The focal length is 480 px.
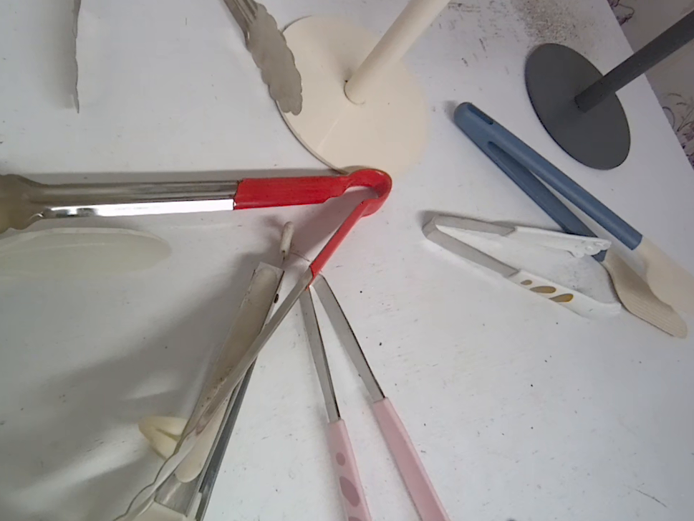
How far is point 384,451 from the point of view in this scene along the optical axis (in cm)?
30.4

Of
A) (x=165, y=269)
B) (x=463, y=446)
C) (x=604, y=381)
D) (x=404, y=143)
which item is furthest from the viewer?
(x=604, y=381)

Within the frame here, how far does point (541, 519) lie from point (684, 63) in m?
0.615

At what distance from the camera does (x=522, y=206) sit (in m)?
0.458

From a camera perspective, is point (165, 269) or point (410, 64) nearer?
point (165, 269)

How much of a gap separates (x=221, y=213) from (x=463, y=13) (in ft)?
1.143

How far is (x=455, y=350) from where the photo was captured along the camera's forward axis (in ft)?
1.186

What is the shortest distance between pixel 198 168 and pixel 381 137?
15.2 cm

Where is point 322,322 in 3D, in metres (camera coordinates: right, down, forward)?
(-0.018, 0.038, 0.311)

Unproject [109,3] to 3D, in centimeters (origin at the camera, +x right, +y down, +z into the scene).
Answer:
(-16.1, -16.1, 31.0)

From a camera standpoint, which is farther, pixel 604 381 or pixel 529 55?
pixel 529 55

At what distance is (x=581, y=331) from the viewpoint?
17.28 inches

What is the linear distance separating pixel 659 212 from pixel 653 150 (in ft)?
0.263

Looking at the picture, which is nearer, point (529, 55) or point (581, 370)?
point (581, 370)

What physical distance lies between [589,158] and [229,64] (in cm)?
36.9

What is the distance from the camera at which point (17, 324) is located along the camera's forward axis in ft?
0.715

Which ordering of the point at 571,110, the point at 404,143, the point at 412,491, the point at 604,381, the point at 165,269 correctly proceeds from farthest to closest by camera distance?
the point at 571,110 → the point at 604,381 → the point at 404,143 → the point at 412,491 → the point at 165,269

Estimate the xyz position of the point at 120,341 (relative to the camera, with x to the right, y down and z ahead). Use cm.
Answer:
(-12.3, 4.1, 24.2)

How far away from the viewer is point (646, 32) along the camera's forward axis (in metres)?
0.746

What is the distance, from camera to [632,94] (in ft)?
2.064

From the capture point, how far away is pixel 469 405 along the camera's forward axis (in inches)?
13.82

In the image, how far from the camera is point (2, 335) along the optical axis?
213 millimetres

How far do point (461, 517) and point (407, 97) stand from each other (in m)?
0.300
